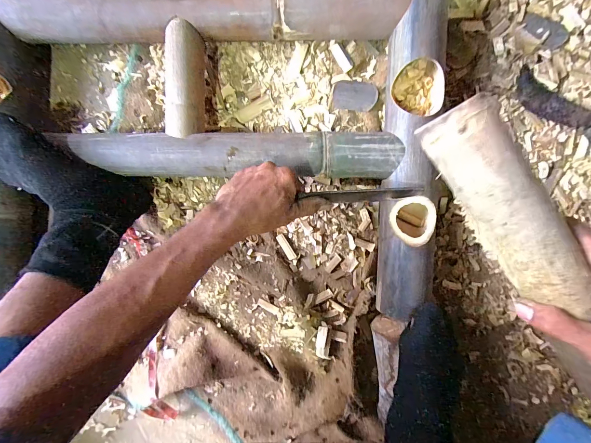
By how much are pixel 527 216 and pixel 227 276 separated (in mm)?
407

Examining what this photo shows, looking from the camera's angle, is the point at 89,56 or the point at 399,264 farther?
the point at 89,56

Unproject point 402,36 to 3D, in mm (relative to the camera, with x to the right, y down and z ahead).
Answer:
(147, -253, 396)

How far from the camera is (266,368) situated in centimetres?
49.2

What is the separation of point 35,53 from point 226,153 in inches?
14.65

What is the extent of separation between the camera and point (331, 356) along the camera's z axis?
49.1 centimetres

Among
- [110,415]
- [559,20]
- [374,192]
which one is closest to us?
[374,192]

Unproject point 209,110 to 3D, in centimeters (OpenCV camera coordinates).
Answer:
(-14.1, -18.2, 47.6)

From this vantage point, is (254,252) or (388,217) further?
(254,252)

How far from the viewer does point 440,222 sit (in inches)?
18.21

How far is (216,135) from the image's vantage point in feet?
1.39

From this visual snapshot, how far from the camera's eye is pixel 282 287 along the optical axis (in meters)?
0.47

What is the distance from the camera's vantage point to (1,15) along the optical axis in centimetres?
41.2

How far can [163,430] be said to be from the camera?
511mm

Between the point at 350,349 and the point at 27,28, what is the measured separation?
0.69m

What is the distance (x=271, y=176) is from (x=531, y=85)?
43.7 centimetres

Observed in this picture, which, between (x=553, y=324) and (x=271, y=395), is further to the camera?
(x=271, y=395)

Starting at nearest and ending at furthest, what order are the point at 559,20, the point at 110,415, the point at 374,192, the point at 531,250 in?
1. the point at 531,250
2. the point at 374,192
3. the point at 559,20
4. the point at 110,415

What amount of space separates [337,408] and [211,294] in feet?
0.89

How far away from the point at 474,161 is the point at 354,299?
297 millimetres

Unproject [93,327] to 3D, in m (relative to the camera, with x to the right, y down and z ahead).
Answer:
(-0.167, 0.087, 0.241)

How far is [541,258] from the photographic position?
0.26 metres

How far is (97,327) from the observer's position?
24.2 centimetres
